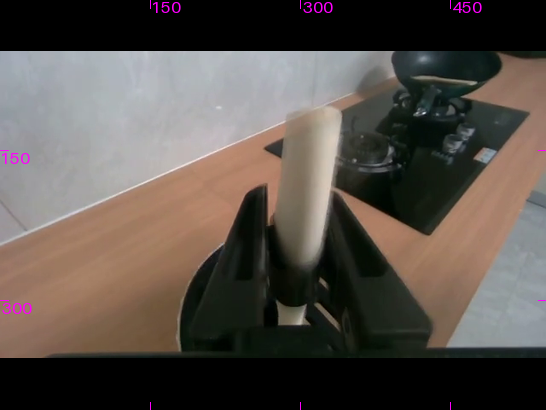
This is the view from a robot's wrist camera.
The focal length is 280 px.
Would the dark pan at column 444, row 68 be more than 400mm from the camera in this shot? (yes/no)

Yes

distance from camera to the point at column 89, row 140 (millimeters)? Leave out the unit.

502

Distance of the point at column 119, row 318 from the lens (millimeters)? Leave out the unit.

358

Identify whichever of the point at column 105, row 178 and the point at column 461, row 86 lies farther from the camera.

point at column 461, row 86

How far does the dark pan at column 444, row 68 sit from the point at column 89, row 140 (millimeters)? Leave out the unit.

1043

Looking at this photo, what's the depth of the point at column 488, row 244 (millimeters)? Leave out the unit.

475

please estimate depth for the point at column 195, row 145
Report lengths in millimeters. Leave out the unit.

673

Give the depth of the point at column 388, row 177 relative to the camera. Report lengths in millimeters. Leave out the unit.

625

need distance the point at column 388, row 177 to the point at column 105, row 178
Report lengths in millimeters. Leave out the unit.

609

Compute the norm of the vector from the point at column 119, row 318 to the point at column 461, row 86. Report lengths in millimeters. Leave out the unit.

953

